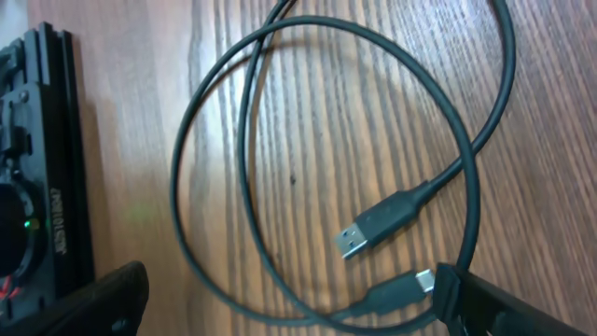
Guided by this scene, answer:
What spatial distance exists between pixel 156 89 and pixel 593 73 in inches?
8.79

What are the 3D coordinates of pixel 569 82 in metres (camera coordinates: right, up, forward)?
(0.105, 0.033, 0.115)

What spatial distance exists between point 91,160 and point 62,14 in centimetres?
12.8

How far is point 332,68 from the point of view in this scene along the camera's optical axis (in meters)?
0.152

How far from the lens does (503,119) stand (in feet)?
0.404

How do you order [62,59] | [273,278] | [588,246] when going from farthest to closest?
[62,59]
[273,278]
[588,246]

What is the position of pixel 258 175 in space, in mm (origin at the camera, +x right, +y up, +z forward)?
(-20, -5, 167)

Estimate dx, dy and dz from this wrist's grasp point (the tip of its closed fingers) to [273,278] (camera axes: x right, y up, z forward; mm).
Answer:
(-11, -24, 64)

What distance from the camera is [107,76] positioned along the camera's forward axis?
0.723 ft

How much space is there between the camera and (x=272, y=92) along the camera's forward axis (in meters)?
0.165

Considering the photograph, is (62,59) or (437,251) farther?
(62,59)

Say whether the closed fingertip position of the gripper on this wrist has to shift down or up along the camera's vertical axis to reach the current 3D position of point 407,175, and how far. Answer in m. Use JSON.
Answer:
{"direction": "up", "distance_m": 0.031}

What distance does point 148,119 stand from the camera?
202 millimetres

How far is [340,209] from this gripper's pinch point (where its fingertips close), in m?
0.060

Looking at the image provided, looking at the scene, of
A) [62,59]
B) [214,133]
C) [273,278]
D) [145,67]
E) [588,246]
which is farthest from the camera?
[62,59]

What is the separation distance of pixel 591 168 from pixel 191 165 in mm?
189

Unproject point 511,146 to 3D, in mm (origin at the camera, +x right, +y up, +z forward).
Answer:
(88, 9, 122)

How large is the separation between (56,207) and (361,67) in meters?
0.214

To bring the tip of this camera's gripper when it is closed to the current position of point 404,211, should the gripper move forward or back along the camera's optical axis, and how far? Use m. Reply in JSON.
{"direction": "forward", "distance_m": 0.032}

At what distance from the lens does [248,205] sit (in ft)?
0.543

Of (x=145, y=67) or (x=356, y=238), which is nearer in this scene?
(x=356, y=238)

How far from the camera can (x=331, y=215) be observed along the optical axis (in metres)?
0.150

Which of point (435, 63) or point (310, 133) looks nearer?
point (435, 63)

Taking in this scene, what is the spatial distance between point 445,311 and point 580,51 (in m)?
0.110

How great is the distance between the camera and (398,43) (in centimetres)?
14.0

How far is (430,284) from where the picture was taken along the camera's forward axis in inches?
5.01

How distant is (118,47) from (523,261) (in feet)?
0.888
